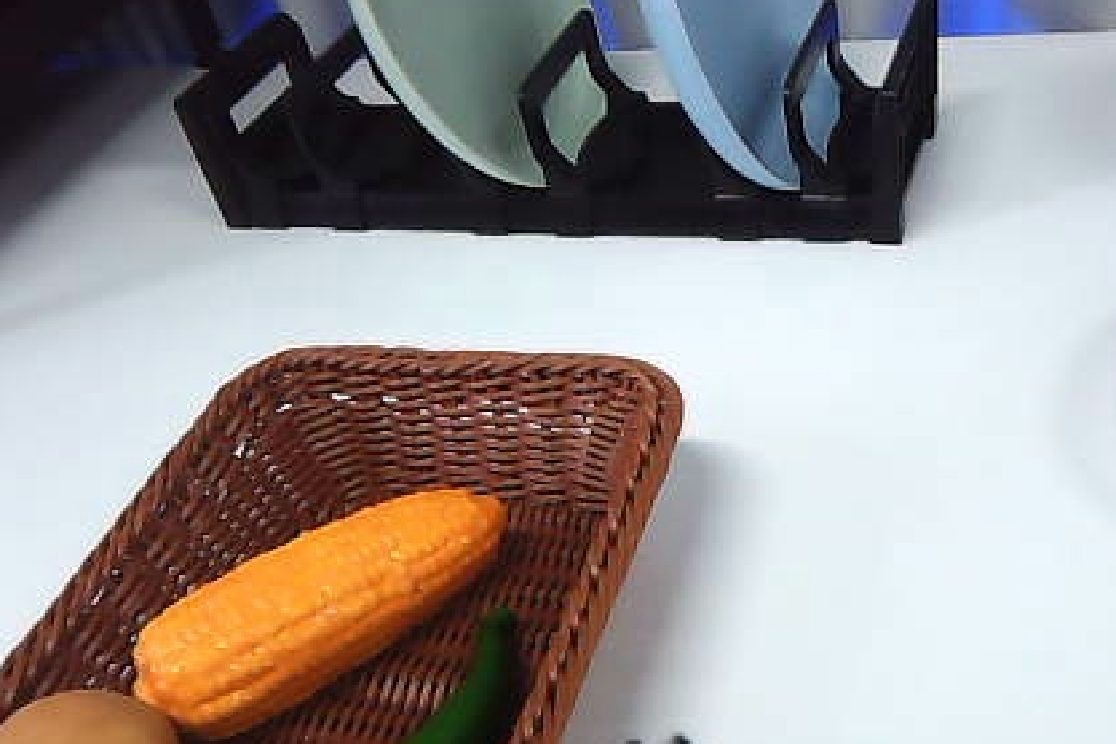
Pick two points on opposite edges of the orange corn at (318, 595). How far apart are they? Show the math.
Physical size ~ 4.7 cm
Edges: (289, 544), (359, 665)
Size in the image = sqrt((359 - 289)**2 + (665 - 544)**2) = 140 px
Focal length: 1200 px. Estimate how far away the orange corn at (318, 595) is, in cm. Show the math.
Depth = focal length * physical size / size in the image = 1200 * 4.7 / 140 = 40.3 cm
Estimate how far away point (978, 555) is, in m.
0.447
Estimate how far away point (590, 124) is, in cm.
68.0
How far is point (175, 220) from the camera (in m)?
0.727
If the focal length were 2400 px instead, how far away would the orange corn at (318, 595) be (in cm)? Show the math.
Depth = focal length * physical size / size in the image = 2400 * 4.7 / 140 = 80.6 cm
